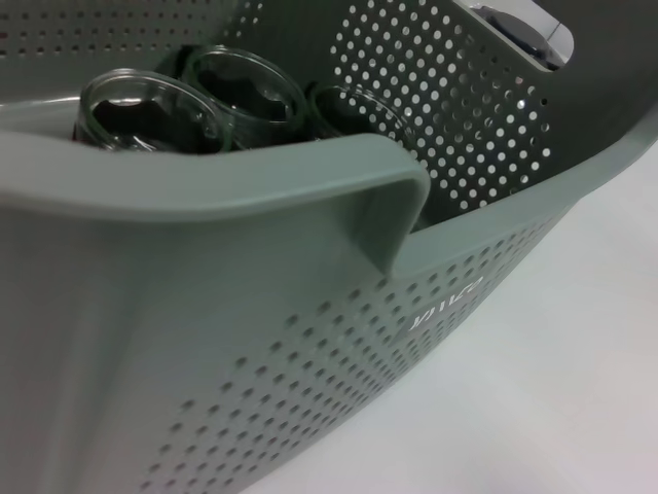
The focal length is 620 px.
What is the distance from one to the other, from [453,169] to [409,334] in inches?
8.31

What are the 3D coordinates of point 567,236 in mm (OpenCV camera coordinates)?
(201, -12, 518)

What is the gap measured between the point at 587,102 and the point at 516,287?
141 millimetres

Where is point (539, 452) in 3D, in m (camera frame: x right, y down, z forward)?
(0.116, 0.107, 0.337)

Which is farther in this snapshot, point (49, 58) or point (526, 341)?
point (526, 341)

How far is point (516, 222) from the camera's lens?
168 millimetres

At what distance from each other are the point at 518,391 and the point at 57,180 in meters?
0.34

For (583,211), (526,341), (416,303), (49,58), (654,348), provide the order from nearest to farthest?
(416,303), (49,58), (526,341), (654,348), (583,211)

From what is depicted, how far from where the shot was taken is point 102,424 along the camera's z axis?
115 mm

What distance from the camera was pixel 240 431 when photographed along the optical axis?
0.17 metres

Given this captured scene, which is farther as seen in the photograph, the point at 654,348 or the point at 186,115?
the point at 654,348

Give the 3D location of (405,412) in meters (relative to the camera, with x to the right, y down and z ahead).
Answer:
(0.042, 0.081, 0.318)

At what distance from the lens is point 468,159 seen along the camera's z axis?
0.40 metres

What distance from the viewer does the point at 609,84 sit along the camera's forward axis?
335mm

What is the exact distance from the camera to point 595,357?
0.42 meters

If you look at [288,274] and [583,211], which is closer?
[288,274]

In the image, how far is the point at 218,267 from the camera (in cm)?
9.6

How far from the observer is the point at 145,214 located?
0.218 feet

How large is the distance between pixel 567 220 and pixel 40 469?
49.6 cm

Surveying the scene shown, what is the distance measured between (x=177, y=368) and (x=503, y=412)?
272 millimetres

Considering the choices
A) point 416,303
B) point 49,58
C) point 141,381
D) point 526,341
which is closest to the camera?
point 141,381

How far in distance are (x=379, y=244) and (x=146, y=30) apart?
1.015ft

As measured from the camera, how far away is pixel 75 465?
0.404 ft
